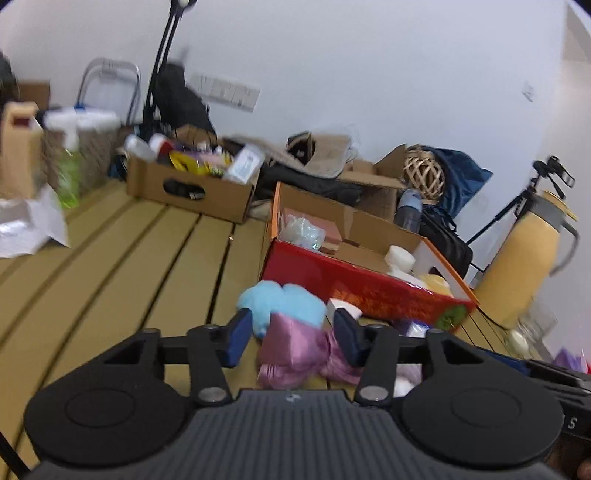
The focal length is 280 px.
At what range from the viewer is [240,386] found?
0.201 meters

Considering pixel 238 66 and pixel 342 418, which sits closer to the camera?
pixel 342 418

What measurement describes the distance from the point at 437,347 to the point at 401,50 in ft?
3.653

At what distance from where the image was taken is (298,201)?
1.627ft

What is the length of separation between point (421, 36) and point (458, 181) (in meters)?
0.602

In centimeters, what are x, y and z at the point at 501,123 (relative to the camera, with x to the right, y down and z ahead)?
(96.8, -57.9, 92.4)

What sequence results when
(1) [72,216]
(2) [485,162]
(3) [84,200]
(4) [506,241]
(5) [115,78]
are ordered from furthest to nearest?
(2) [485,162], (5) [115,78], (4) [506,241], (3) [84,200], (1) [72,216]

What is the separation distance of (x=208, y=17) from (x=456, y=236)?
1184 mm

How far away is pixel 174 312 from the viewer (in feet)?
0.800

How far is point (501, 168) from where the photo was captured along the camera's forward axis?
1031 mm

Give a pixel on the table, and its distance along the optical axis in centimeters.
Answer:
(155, 266), 28.8 centimeters

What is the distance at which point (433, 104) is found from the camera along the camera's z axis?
0.897m

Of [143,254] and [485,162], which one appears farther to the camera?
[485,162]

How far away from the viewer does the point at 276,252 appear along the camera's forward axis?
0.290 meters

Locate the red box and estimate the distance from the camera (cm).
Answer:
[362,284], 31.4 cm

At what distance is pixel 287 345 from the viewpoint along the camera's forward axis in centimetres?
19.8

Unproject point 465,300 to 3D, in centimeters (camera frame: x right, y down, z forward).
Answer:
(24.7, 7.8, 33.9)

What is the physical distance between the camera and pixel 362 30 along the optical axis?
0.755 m

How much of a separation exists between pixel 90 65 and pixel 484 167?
5.816ft
